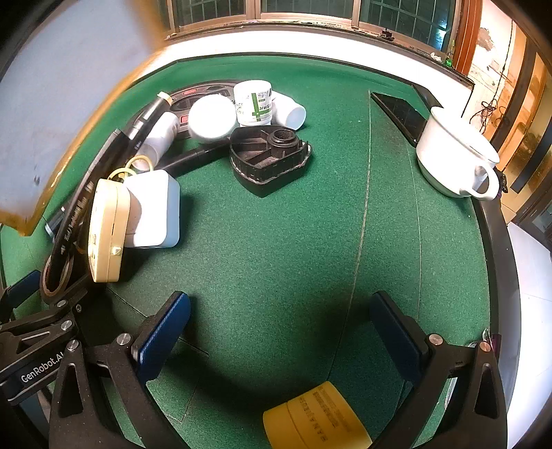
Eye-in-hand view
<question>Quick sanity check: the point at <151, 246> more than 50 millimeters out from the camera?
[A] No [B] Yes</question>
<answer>[B]</answer>
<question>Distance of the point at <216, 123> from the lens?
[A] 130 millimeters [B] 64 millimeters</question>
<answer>[A]</answer>
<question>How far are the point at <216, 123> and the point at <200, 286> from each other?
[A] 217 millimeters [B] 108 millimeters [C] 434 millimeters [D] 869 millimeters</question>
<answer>[B]</answer>
